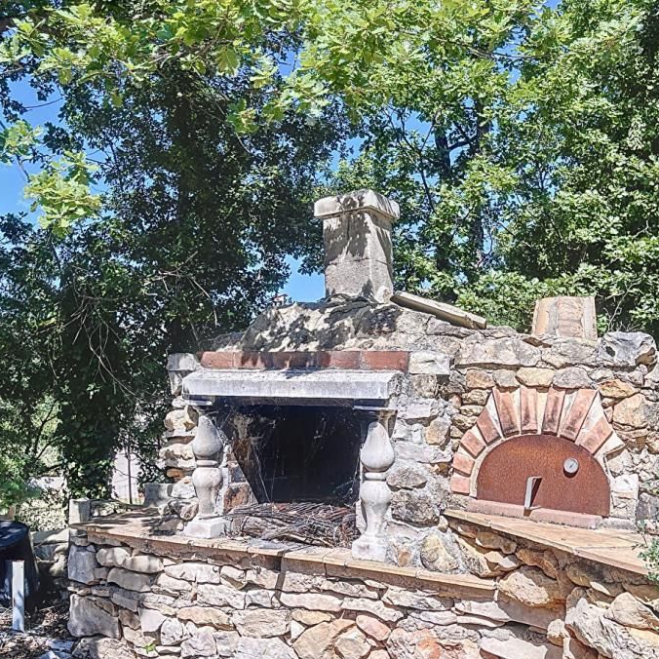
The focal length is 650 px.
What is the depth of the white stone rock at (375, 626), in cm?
393.9
